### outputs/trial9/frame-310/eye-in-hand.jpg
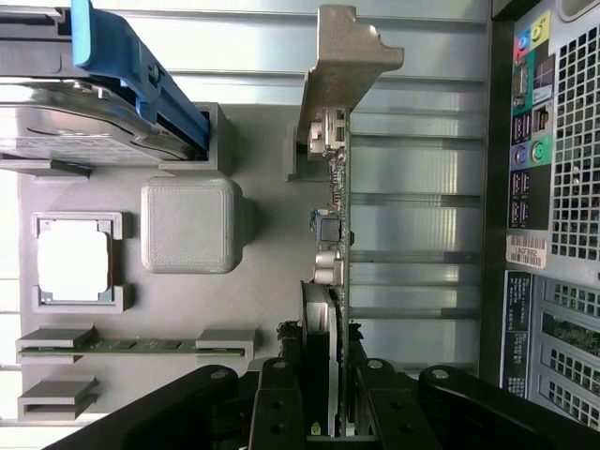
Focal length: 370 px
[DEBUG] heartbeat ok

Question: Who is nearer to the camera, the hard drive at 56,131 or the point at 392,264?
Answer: The hard drive at 56,131.

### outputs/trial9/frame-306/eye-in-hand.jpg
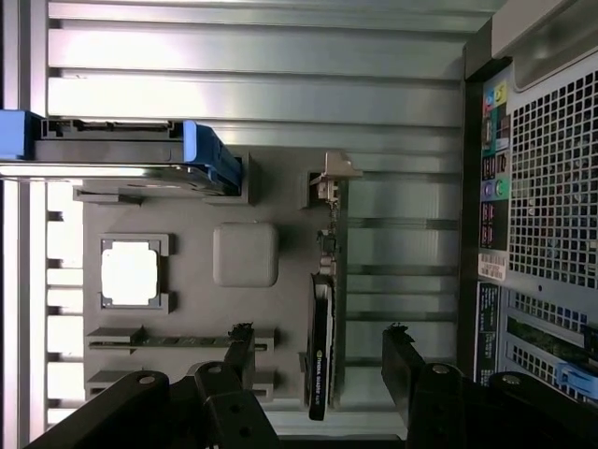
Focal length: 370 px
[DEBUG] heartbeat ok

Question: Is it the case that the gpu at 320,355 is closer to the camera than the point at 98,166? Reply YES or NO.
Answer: NO.

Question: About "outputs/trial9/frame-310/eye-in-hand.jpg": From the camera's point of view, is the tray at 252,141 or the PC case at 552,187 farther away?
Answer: The tray.

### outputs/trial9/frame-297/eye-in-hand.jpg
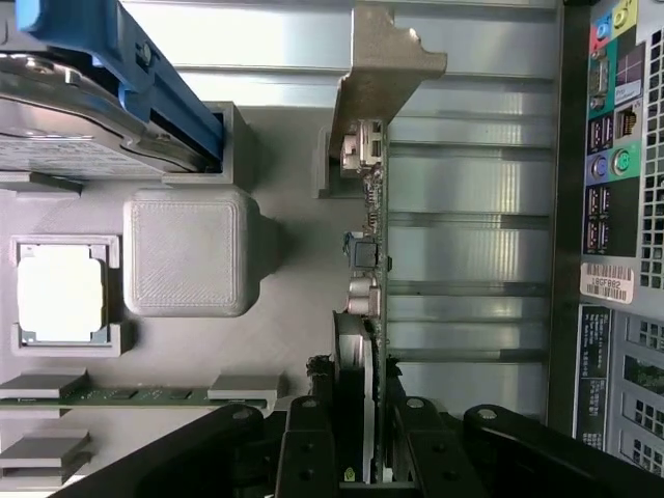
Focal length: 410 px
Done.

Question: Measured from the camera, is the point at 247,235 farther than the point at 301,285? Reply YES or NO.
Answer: NO.

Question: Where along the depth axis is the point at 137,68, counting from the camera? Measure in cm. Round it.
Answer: 10 cm.

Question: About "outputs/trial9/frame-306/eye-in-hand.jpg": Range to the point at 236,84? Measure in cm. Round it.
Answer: 31 cm.

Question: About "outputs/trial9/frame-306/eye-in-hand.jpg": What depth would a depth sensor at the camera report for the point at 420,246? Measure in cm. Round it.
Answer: 31 cm.

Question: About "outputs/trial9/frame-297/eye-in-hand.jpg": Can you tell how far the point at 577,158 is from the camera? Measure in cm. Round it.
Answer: 22 cm.

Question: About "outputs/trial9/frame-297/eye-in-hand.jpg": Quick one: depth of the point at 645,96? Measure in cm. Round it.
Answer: 18 cm.

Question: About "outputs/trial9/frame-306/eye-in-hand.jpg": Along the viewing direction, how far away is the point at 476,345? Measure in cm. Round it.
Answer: 30 cm.

